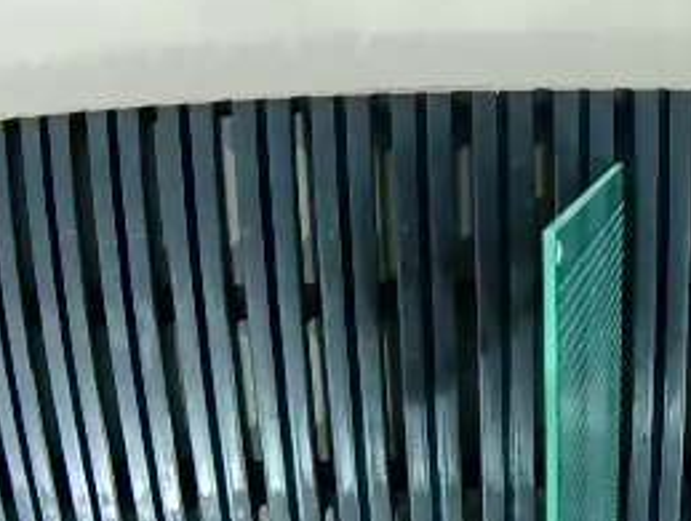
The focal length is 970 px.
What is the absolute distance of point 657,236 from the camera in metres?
0.184

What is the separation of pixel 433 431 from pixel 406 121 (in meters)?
0.065

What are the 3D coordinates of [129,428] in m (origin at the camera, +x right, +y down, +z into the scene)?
(-0.049, 0.037, 0.208)

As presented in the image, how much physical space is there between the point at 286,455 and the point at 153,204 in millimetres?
61

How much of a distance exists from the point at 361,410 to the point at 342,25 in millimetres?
83

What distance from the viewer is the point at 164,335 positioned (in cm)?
20.5

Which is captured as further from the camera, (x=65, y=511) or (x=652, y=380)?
(x=65, y=511)

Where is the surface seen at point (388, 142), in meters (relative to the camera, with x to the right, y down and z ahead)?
(0.008, -0.023, 0.190)

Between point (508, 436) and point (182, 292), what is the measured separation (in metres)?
0.075

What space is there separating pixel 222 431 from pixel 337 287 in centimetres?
4.1

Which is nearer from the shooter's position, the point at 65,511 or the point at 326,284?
the point at 326,284

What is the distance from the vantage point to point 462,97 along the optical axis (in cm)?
18.5

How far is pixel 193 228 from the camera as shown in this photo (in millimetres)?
199

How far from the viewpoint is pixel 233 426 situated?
204mm

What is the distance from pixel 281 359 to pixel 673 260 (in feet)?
0.277

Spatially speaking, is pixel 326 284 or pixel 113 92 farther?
pixel 113 92

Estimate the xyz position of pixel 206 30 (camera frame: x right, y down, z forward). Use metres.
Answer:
(-0.032, -0.051, 0.208)

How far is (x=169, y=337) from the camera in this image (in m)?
0.205

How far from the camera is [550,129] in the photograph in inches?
7.27

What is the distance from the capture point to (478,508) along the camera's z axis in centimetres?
20.3

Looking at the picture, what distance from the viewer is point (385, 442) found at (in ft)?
0.657
